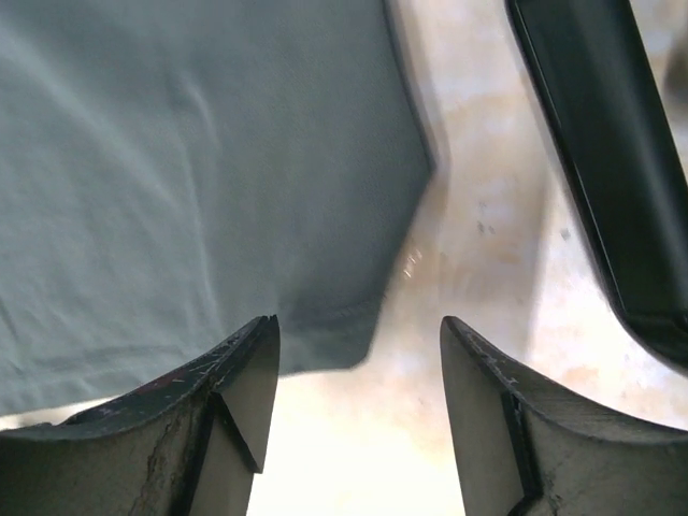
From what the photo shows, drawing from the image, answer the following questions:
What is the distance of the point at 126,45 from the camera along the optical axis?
0.550 ft

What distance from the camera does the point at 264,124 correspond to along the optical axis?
0.156m

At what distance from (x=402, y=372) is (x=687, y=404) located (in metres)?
0.092

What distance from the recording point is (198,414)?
7.8 cm

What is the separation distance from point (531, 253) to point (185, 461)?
0.373ft

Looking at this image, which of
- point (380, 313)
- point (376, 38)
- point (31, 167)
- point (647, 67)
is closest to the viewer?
point (647, 67)

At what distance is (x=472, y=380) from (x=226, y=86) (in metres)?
0.122

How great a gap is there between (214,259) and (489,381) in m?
0.121

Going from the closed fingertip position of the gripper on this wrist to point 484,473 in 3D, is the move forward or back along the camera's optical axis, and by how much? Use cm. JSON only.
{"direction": "back", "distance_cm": 5.7}

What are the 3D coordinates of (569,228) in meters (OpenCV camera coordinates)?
(0.068, -0.009, 0.137)

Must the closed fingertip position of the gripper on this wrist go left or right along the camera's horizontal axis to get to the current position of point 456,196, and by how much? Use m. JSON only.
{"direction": "right", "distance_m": 0.031}

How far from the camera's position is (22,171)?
0.202 m

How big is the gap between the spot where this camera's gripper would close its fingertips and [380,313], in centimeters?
1.6

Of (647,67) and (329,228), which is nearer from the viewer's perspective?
(647,67)

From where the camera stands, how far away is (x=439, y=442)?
0.564 feet

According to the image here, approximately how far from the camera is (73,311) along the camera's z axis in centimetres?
21.4

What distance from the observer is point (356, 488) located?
0.190m

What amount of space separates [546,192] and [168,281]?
0.145m

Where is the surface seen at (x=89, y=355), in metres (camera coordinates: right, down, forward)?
(-0.116, 0.044, 0.217)

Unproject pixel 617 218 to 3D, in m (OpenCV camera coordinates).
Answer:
(0.072, -0.010, 0.118)

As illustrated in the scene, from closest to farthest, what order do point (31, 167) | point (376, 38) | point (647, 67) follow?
point (647, 67)
point (376, 38)
point (31, 167)

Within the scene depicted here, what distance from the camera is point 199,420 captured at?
7.9 centimetres

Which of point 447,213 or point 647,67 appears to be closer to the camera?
point 647,67

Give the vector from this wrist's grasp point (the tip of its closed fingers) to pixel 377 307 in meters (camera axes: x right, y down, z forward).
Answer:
(0.008, -0.004, 0.012)

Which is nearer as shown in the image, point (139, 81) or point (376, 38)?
point (376, 38)

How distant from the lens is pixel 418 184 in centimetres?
14.2

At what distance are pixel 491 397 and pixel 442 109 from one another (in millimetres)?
89
